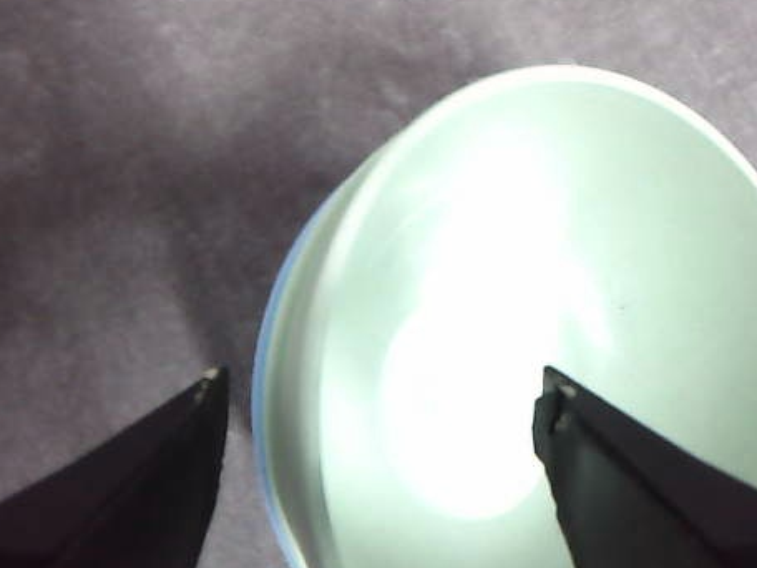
how far from the green bowl at (588, 291) are the gripper tips right now
=> 10.6 cm
